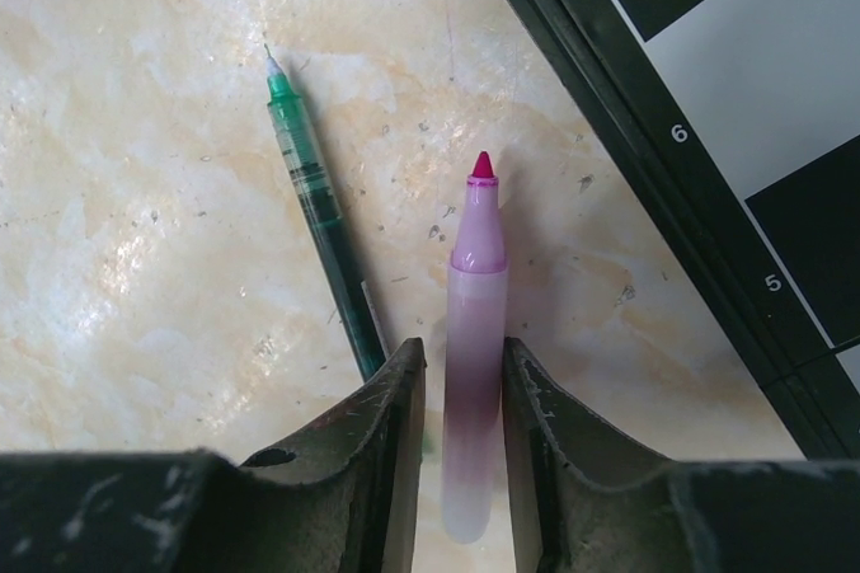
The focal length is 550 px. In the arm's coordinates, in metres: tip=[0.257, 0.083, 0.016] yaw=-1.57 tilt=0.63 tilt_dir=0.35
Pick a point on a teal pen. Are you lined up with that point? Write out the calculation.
Teal pen: pixel (301, 153)
Where the gripper would land if lowered straight down: (464, 347)
Error right in the picture ≈ -0.044 m
Error up in the picture ≈ 0.051 m
Picture right, in the arm's axes = (cos(yaw), sin(yaw)) = (cos(-1.57), sin(-1.57)) = (0.001, -1.000)
Picture up, in the arm's axes = (-sin(yaw), cos(yaw)) = (1.000, 0.001)
Move = error right × picture right + error up × picture up = -0.044 × (0.001, -1.000) + 0.051 × (1.000, 0.001) = (0.051, 0.044) m
New position = tip + move = (0.257, 0.083) + (0.051, 0.044) = (0.308, 0.127) m
Distance to move = √(0.051² + 0.044²) = 0.067 m
Lined up (within 0.02 m)? 0.067 ≥ 0.02, so no
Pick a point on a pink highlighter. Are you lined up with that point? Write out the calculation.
Pink highlighter: pixel (469, 440)
Where the gripper would land if lowered straight down: (464, 347)
Error right in the picture ≈ 0.004 m
Error up in the picture ≈ -0.022 m
Picture right, in the arm's axes = (cos(yaw), sin(yaw)) = (cos(-1.57), sin(-1.57)) = (0.001, -1.000)
Picture up, in the arm's axes = (-sin(yaw), cos(yaw)) = (1.000, 0.001)
Move = error right × picture right + error up × picture up = 0.004 × (0.001, -1.000) + (-0.022) × (1.000, 0.001) = (-0.022, -0.004) m
New position = tip + move = (0.257, 0.083) + (-0.022, -0.004) = (0.235, 0.079) m
Distance to move = √((-0.022)² + (-0.004)²) = 0.022 m
Lined up (within 0.02 m)? 0.022 ≥ 0.02, so no
